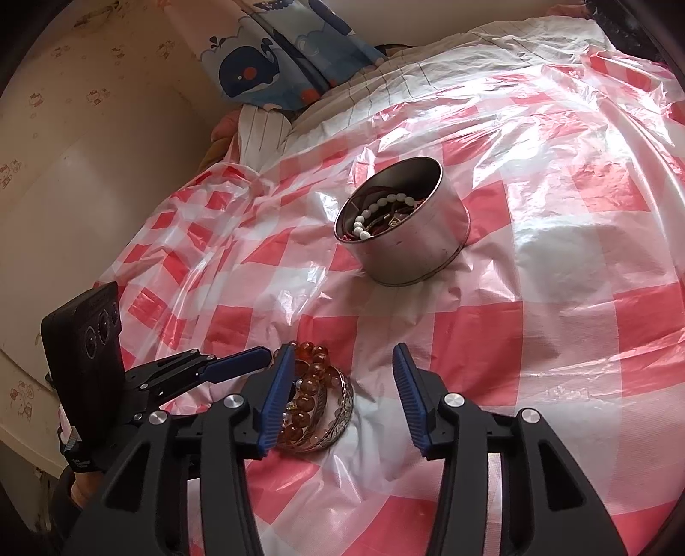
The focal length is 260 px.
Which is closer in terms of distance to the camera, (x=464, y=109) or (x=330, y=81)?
(x=464, y=109)

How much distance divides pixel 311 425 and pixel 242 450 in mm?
97

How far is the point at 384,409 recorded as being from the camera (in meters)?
0.14

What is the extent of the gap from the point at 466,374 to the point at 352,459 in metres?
0.08

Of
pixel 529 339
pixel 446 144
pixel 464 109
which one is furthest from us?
pixel 464 109

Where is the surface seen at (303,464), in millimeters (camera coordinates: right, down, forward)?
(-27, 118, 143)

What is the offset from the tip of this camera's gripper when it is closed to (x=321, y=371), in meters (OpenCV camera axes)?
(-0.016, 0.020, 0.039)

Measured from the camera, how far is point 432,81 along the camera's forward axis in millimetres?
441

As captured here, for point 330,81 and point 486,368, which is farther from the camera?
point 330,81

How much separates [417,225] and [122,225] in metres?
1.03

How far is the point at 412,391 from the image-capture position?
0.09 metres

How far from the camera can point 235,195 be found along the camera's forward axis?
0.57m

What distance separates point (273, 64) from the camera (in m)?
0.65

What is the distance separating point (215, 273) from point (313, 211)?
7.29 inches

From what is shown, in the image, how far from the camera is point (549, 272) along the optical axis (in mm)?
113

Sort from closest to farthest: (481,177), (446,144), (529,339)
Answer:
(529,339), (481,177), (446,144)

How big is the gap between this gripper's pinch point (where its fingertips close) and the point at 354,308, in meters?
0.07

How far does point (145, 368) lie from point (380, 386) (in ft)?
0.62

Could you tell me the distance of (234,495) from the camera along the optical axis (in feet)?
0.14

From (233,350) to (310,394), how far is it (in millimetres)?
112

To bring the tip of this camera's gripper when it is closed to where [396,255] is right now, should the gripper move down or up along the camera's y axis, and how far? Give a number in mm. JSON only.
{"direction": "up", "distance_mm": 57}

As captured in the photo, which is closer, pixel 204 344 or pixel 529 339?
pixel 529 339

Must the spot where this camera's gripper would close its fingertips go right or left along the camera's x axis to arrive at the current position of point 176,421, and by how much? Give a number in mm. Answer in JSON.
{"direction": "left", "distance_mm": 56}

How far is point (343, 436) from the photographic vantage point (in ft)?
0.47

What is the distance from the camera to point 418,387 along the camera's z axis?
0.09m

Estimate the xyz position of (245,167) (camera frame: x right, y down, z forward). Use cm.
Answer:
(-25.1, -30.2, 58.5)

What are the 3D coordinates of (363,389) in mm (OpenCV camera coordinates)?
(12, 65, 156)
